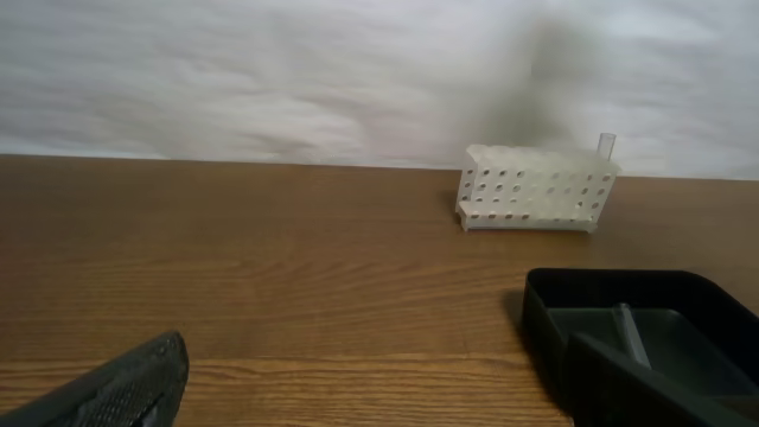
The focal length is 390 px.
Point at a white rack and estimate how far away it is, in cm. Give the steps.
Location: (528, 187)
Opposite edges: (460, 183), (613, 183)
Size in pixels = 613 - 460 = 153 px
Physical size ≈ 18.7 cm
Depth = focal length × physical size / size in pixels = 390 × 18.7 / 153 = 47.7 cm
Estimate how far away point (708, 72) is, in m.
0.594
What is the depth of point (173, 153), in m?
0.608
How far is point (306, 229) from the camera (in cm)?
46.6
